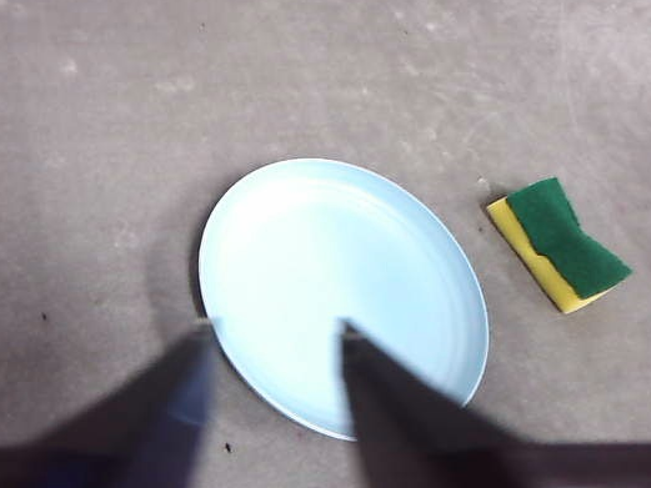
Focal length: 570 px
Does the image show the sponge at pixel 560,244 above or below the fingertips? above
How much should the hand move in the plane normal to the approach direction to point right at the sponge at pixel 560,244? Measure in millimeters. 218 millimeters to the right and 97 millimeters down
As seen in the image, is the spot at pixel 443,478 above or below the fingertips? below
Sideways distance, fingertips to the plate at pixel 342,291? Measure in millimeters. 45 millimeters to the right
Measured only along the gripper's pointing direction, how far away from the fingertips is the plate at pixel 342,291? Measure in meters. 0.229 meters
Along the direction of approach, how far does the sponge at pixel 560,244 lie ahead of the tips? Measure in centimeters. 29.1 centimeters
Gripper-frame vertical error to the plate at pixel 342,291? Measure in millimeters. 107 millimeters down
